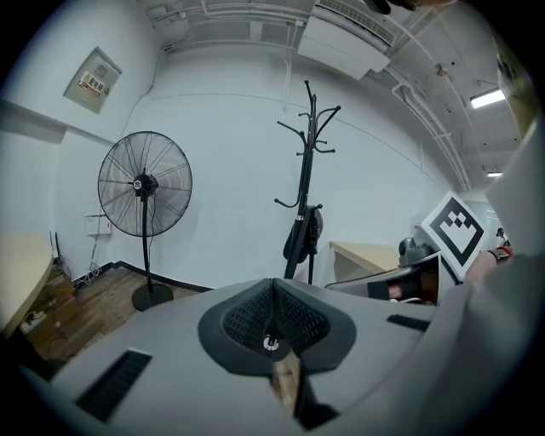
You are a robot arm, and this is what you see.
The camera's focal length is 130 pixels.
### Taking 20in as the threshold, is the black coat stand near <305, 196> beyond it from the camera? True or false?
True

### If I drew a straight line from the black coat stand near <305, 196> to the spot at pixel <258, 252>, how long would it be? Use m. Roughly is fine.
Approximately 0.83m

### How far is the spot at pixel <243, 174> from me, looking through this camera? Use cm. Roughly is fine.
Approximately 123cm

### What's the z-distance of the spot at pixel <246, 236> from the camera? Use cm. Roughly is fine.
Approximately 126cm

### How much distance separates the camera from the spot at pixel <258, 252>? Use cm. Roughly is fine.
Approximately 129cm

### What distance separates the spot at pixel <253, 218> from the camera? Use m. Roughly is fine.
Approximately 1.26m

